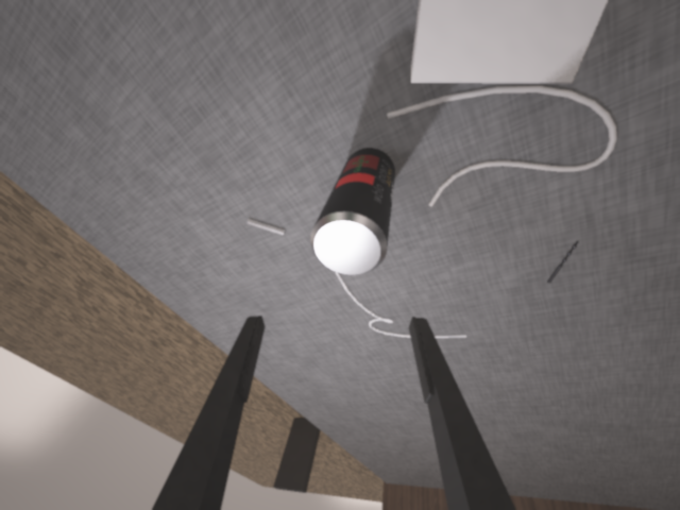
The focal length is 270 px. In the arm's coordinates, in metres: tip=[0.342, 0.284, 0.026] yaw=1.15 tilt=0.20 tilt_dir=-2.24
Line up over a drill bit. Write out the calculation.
Drill bit: at (560, 266)
Going straight down, the gripper lands at: (354, 253)
Error right in the picture ≈ 0.216 m
Error up in the picture ≈ -0.085 m
Picture right, in the arm's axes = (cos(yaw), sin(yaw)) = (cos(1.15), sin(1.15)) = (0.408, 0.913)
Picture up, in the arm's axes = (-sin(yaw), cos(yaw)) = (-0.913, 0.408)
Move = error right × picture right + error up × picture up = 0.216 × (0.408, 0.913) + (-0.085) × (-0.913, 0.408) = (0.166, 0.163) m
Target = tip + move = (0.342, 0.284) + (0.166, 0.163) = (0.508, 0.447) m
Distance to move = √(0.166² + 0.163²) = 0.233 m
Already lined up (within 0.02 m)? 0.233 ≥ 0.02, so no
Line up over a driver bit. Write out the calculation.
Driver bit: at (266, 226)
Going straight down, the gripper lands at: (354, 253)
Error right in the picture ≈ -0.132 m
Error up in the picture ≈ -0.079 m, after correcting for the viewing angle (in raw pixels, the point is above the landing spot)
Picture right, in the arm's axes = (cos(yaw), sin(yaw)) = (cos(1.15), sin(1.15)) = (0.408, 0.913)
Picture up, in the arm's axes = (-sin(yaw), cos(yaw)) = (-0.913, 0.408)
Move = error right × picture right + error up × picture up = -0.132 × (0.408, 0.913) + (-0.079) × (-0.913, 0.408) = (0.018, -0.153) m
Target = tip + move = (0.342, 0.284) + (0.018, -0.153) = (0.360, 0.131) m
Distance to move = √(0.018² + (-0.153)²) = 0.154 m
Already lined up (within 0.02 m)? 0.154 ≥ 0.02, so no
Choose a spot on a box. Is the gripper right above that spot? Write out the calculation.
Box: at (503, 40)
Going straight down, the gripper lands at: (354, 253)
Error right in the picture ≈ 0.063 m
Error up in the picture ≈ 0.114 m
Picture right, in the arm's axes = (cos(yaw), sin(yaw)) = (cos(1.15), sin(1.15)) = (0.408, 0.913)
Picture up, in the arm's axes = (-sin(yaw), cos(yaw)) = (-0.913, 0.408)
Move = error right × picture right + error up × picture up = 0.063 × (0.408, 0.913) + 0.114 × (-0.913, 0.408) = (-0.078, 0.104) m
Target = tip + move = (0.342, 0.284) + (-0.078, 0.104) = (0.264, 0.388) m
Distance to move = √((-0.078)² + 0.104²) = 0.130 m
Lined up (within 0.02 m)? 0.130 ≥ 0.02, so no
